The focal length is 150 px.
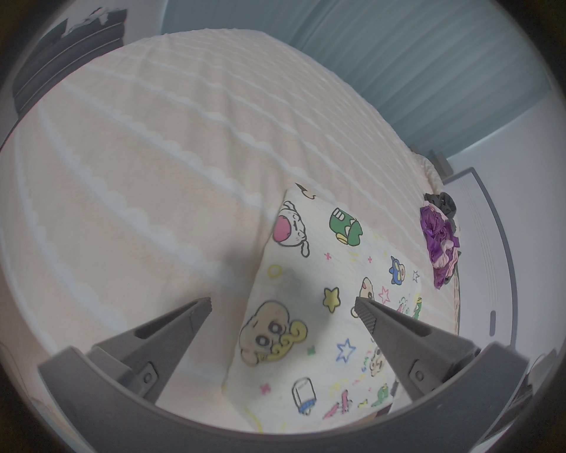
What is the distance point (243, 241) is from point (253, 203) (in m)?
0.041

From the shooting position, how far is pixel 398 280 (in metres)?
0.183

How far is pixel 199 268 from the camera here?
0.364 feet

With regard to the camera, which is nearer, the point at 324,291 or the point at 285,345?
the point at 285,345

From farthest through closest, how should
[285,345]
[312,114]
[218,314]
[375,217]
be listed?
[312,114] → [375,217] → [218,314] → [285,345]

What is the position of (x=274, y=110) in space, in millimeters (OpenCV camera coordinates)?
(-14, -203, 226)

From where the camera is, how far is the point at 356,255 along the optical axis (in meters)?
0.154

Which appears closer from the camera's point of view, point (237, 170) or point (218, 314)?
point (218, 314)

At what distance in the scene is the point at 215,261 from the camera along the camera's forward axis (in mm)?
118

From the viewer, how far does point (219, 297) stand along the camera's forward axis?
11.0 cm

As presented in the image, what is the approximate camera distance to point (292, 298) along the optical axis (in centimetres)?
10.1

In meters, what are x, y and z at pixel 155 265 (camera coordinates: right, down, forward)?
(-0.098, 0.030, 0.095)

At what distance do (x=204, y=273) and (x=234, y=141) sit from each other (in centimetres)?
15.2

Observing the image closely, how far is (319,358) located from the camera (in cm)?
9.0

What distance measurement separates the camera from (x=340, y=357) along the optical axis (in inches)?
3.93

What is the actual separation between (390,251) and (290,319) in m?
0.179

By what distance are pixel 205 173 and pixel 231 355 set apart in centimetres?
16.6

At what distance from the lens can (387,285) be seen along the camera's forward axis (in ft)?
0.553

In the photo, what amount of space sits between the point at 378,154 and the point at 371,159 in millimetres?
93

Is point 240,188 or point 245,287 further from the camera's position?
point 240,188

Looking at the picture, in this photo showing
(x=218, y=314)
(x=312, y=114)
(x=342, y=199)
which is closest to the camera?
(x=218, y=314)

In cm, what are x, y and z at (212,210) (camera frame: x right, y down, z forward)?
(-6.4, -1.5, 13.1)

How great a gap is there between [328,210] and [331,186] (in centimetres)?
8.2
